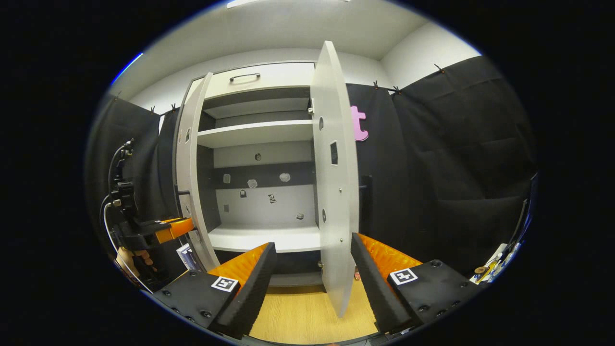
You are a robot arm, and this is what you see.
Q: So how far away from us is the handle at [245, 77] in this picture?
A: 29.0cm
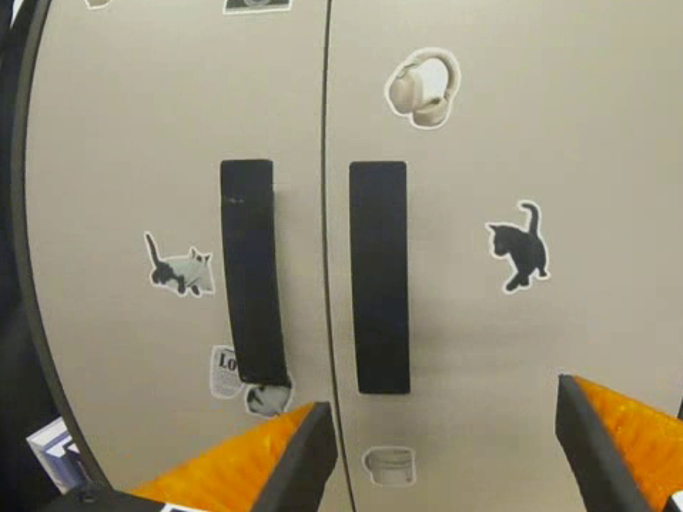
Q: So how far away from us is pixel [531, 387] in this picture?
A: 28.3cm
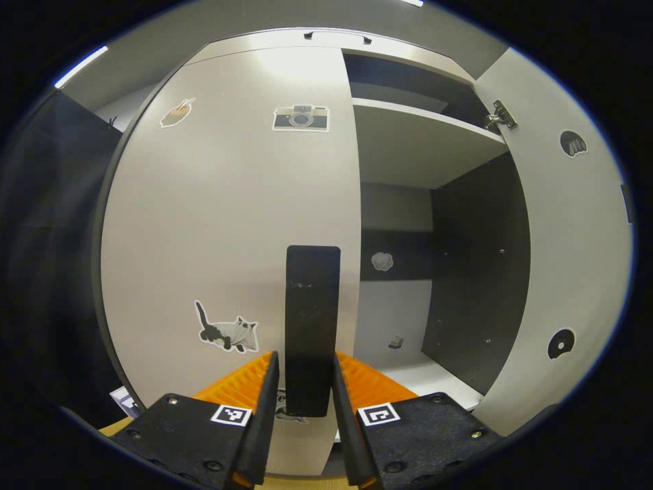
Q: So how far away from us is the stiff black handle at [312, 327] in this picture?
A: 12.0cm
